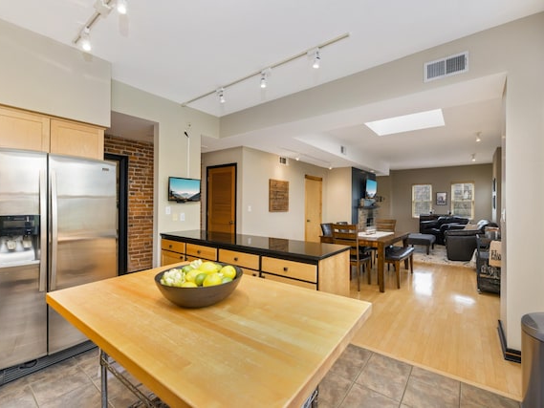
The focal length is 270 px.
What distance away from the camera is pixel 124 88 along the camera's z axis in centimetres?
311

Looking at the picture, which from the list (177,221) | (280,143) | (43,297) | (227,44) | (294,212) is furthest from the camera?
(294,212)

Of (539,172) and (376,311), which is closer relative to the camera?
(539,172)

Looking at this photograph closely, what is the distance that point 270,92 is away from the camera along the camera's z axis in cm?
338

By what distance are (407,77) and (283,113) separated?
1459 mm

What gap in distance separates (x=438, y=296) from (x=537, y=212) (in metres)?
2.12

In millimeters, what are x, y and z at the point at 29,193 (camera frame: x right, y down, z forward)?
(-1877, -82, 1977)

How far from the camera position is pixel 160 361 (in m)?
0.75

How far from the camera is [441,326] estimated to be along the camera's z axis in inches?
116

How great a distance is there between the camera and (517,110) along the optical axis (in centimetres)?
220

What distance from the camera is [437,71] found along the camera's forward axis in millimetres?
2485

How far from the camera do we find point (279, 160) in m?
5.92

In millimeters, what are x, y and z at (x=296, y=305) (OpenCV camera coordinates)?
(108, 451, 1193)

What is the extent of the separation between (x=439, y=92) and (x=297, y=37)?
1.43 m

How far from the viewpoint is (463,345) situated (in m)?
2.56

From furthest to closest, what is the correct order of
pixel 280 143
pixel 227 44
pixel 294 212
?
pixel 294 212
pixel 280 143
pixel 227 44

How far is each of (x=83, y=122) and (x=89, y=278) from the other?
1495 millimetres

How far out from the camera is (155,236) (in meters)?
3.50

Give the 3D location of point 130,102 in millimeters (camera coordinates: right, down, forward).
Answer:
(-1716, -1226, 3149)

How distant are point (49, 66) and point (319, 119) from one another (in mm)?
2808

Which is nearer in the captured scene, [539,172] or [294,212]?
[539,172]

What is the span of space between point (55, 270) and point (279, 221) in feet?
14.0

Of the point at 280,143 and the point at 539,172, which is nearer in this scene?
the point at 539,172
